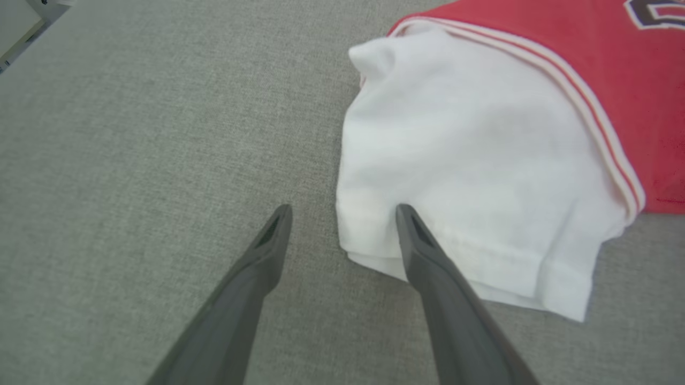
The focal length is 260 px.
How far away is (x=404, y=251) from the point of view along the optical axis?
8.9 centimetres

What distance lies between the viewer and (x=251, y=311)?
68 millimetres

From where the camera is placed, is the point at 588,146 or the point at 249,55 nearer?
the point at 588,146

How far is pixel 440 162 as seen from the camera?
3.92 inches

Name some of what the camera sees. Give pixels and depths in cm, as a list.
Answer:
- white sleeve (471, 176): 9.8 cm

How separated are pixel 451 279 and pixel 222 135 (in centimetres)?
10.9

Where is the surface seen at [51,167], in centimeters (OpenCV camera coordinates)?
(-13.6, -0.8, 11.6)

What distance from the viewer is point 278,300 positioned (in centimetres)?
10.0

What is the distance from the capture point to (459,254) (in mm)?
99

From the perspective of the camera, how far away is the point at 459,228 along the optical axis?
0.324 ft

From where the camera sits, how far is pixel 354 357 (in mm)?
96

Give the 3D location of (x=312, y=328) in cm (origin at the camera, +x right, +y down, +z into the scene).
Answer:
(-1.1, 5.4, 9.8)

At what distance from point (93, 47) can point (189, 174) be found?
112 mm

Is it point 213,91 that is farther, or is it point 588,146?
point 213,91

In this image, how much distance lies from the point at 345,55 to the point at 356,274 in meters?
0.110

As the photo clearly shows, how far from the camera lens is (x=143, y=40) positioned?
0.471 ft

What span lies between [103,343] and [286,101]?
0.125 metres

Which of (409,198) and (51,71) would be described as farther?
(51,71)
